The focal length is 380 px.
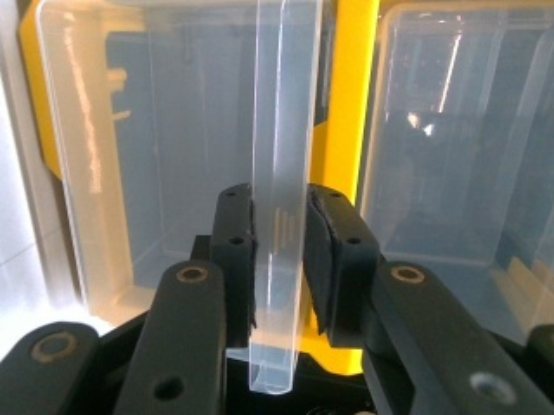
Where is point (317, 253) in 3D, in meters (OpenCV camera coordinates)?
(0.009, 0.010, 0.086)

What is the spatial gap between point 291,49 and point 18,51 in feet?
0.34

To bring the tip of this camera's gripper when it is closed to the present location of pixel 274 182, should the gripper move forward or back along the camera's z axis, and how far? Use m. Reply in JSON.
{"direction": "back", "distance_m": 0.023}

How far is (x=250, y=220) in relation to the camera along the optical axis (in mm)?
85

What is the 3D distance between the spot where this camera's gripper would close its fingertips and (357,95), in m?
0.05

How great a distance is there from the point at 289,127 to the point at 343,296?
3.9cm

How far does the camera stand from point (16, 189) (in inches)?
5.07

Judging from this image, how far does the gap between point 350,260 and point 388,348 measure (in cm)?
1.7

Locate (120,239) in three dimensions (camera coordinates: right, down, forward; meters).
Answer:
(-0.068, 0.014, 0.158)

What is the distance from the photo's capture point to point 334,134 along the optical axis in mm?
122

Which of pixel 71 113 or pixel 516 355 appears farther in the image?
pixel 71 113

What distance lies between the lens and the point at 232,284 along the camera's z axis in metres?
0.08

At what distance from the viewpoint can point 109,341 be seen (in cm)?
6.0

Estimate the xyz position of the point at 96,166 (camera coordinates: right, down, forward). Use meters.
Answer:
(-0.071, -0.016, 0.142)

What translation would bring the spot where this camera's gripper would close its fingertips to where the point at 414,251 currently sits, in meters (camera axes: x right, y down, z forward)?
(0.072, 0.015, 0.090)

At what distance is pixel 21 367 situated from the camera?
0.163ft

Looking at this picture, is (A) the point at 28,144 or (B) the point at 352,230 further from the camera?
(A) the point at 28,144

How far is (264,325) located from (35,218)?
0.10 m

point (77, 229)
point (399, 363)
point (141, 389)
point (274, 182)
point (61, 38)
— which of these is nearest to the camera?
point (141, 389)

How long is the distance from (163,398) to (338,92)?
0.10 m

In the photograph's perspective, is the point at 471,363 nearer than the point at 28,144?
Yes

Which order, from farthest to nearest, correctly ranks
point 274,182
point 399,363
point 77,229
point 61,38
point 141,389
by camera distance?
1. point 77,229
2. point 61,38
3. point 274,182
4. point 399,363
5. point 141,389

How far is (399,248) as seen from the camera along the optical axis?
0.666 ft

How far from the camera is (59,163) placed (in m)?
0.14

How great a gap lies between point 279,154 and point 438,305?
1.77 inches

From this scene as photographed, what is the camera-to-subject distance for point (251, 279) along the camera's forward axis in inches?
3.12

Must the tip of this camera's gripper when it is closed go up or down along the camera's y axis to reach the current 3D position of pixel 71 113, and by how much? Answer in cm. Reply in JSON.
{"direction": "up", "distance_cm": 4.3}
